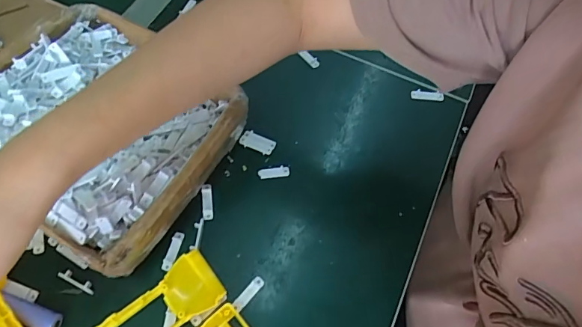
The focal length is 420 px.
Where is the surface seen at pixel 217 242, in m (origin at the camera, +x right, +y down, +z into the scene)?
(-0.072, 0.076, 0.410)

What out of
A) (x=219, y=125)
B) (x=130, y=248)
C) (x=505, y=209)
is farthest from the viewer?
(x=219, y=125)

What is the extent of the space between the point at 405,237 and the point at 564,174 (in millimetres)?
213

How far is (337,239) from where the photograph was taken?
42.2 centimetres

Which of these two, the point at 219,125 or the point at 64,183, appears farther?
the point at 219,125

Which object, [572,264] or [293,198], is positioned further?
[293,198]

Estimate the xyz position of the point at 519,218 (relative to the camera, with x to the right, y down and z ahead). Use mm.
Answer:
(139, 33, 272)

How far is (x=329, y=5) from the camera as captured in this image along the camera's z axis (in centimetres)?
29.3

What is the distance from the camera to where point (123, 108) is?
230 millimetres

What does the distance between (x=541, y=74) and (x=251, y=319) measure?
28.8cm

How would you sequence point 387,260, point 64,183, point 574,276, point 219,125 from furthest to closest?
point 387,260, point 219,125, point 574,276, point 64,183

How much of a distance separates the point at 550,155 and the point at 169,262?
313 mm

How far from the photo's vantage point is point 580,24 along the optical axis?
21.8 cm

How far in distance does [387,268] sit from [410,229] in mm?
48

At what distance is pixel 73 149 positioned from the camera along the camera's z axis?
0.214 metres

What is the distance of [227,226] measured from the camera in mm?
419

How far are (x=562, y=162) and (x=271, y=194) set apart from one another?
10.47 inches

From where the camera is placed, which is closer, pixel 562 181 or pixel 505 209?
pixel 562 181

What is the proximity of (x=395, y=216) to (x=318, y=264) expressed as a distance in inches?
3.73

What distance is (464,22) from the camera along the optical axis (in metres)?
0.248

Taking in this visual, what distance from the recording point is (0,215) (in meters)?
0.192

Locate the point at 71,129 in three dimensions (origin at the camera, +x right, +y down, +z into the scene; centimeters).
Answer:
(-11.5, -1.7, 21.1)

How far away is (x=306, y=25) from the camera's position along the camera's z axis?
0.299 m
